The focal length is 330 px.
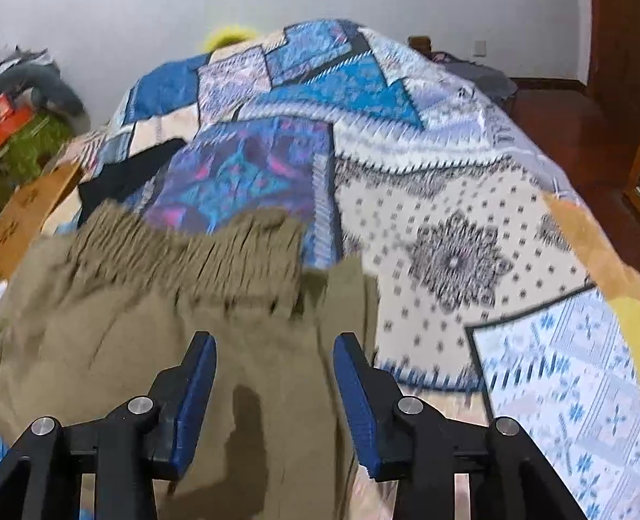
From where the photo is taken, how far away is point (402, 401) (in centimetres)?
7.8

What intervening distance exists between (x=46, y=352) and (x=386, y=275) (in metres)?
0.253

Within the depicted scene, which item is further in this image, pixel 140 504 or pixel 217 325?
pixel 217 325

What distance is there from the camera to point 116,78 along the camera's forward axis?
1290mm

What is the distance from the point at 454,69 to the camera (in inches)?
51.22

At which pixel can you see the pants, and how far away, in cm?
(152,314), 17.9 cm

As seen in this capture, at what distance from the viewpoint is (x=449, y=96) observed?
0.449 metres

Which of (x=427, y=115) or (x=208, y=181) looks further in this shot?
(x=427, y=115)

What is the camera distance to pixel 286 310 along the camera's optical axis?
0.188 meters

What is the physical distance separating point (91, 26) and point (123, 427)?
185.0 centimetres

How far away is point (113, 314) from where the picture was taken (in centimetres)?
17.7

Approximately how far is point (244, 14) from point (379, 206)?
1.418 m

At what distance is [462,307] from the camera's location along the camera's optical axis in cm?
25.6

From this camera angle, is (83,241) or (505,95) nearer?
(83,241)

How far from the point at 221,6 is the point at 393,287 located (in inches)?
61.15

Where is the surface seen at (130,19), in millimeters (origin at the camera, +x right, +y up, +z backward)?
(-837, 1154, -1085)

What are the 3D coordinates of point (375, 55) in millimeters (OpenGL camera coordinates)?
(121, 394, -559)

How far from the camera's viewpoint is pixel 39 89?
1.060 metres
